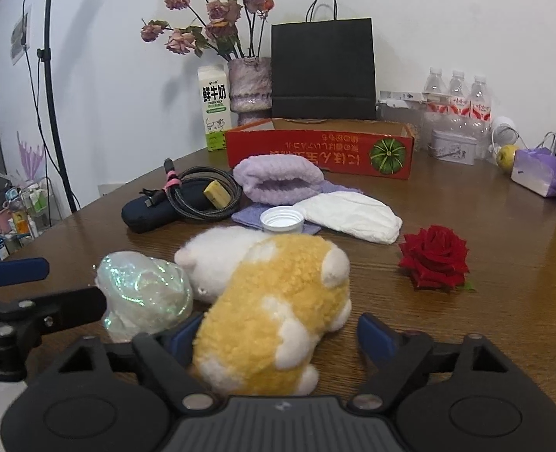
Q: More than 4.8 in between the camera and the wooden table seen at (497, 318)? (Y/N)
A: Y
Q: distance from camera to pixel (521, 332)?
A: Estimated at 13.7 cm.
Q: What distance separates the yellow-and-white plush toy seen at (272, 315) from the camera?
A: About 11.5 cm from the camera.
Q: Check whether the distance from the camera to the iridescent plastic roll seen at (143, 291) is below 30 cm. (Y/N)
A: Y
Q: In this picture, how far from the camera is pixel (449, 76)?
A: Close to 58.1 cm.
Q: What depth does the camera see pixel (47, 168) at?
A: That's 132.8 cm.
